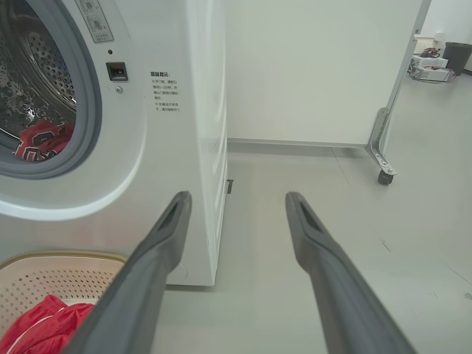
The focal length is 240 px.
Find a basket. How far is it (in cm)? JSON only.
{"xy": [73, 276], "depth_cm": 45.9}
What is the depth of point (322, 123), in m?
0.886
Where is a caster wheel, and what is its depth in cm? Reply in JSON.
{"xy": [385, 178], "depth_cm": 82.6}
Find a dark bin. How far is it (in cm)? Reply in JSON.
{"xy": [457, 53], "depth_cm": 205.7}
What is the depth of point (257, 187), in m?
0.822
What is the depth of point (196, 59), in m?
0.263
